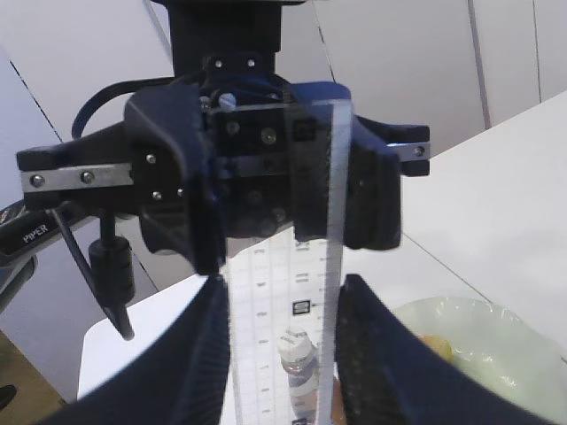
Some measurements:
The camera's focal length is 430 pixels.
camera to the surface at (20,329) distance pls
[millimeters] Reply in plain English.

Looking through the camera, the surface at (20,329) is about 1386 mm away.

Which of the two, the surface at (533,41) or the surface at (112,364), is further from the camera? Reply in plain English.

Out of the surface at (533,41) and the surface at (112,364), the one further from the camera is the surface at (533,41).

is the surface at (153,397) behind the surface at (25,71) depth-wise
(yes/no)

no

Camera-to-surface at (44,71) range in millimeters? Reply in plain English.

The surface at (44,71) has a depth from the camera of 1069 mm.

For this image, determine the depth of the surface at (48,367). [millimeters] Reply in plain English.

The camera is separated from the surface at (48,367) by 1473 mm.

